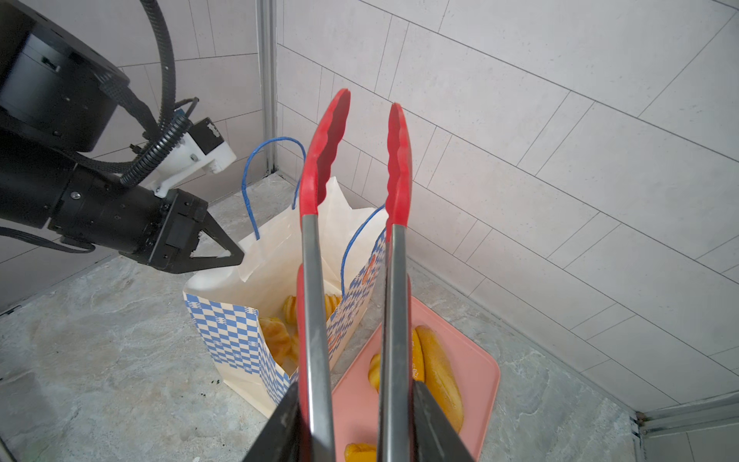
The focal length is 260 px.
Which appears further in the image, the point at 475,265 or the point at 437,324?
the point at 475,265

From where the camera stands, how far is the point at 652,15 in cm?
33.5

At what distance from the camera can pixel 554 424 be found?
0.541 metres

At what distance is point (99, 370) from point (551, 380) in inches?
35.62

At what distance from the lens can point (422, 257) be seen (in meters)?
0.746

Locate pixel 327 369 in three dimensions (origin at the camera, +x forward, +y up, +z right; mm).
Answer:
(84, -36, -9)

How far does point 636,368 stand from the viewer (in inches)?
22.44

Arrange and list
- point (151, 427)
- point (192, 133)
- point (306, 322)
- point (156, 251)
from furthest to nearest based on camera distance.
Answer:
1. point (151, 427)
2. point (192, 133)
3. point (156, 251)
4. point (306, 322)

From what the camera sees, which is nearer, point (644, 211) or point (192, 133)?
point (192, 133)

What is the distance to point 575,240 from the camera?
0.511 metres

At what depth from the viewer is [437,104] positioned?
52.3 cm

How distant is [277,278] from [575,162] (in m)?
0.542

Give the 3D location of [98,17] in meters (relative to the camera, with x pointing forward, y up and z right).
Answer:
(0.415, 0.349, -0.408)

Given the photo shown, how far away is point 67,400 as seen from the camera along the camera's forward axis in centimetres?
40.1

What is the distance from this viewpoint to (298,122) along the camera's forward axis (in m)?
0.745

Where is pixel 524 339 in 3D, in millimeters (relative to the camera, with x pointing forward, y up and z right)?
(654, -212, 425)

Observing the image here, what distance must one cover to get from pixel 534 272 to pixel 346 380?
1.554ft

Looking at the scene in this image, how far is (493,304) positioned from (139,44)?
0.930 metres

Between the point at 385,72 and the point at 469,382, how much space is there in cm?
63.9

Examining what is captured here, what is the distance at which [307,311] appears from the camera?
0.089m

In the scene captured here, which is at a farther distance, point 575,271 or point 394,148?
point 575,271

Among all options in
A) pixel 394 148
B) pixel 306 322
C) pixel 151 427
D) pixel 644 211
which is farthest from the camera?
pixel 644 211

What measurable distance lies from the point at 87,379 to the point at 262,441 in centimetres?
57.0
